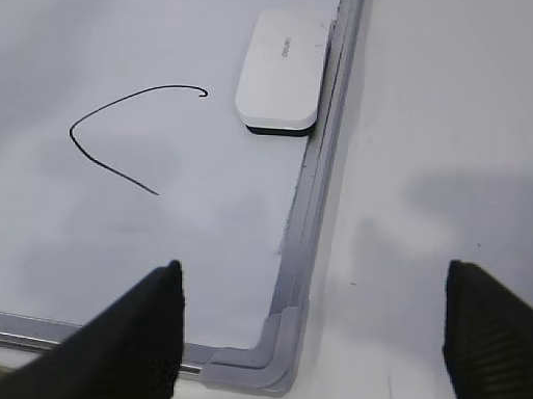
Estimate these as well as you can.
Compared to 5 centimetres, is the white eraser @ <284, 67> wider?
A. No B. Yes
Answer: B
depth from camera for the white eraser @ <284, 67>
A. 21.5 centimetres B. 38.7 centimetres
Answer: B
